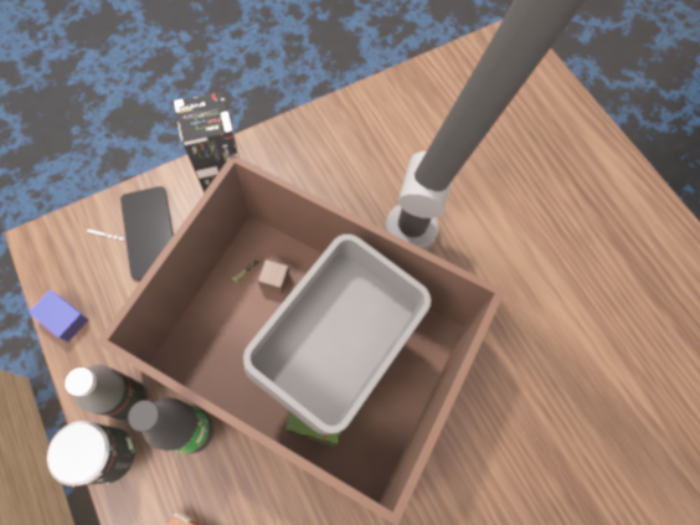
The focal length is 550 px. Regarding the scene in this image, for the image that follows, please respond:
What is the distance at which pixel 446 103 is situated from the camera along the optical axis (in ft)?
3.245

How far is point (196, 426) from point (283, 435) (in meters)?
0.149

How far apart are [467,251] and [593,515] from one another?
1.332 ft

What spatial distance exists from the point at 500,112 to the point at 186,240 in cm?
41.7

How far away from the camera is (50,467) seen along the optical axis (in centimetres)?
64.3

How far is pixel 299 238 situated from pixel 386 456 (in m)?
0.347

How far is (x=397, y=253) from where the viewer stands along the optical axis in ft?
2.384

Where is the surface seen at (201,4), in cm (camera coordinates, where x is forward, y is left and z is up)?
(191.7, 53.1, 92.3)

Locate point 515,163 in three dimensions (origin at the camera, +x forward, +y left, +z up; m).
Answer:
(0.951, -0.284, 0.170)

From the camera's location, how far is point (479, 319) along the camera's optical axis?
2.292ft

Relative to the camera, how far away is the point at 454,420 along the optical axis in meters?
0.793

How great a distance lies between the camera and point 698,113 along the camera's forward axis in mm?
1834

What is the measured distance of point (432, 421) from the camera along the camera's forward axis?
648mm

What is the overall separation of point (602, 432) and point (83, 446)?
2.285 feet

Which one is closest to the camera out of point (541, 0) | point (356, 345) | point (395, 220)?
point (541, 0)

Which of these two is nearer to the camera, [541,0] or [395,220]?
[541,0]

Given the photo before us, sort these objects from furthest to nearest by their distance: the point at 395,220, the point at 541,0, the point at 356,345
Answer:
the point at 395,220
the point at 356,345
the point at 541,0

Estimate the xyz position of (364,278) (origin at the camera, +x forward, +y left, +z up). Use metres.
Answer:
(0.727, -0.019, -0.021)

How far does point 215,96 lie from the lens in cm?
72.7

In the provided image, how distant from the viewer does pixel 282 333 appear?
685 millimetres

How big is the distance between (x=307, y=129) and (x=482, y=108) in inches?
18.53
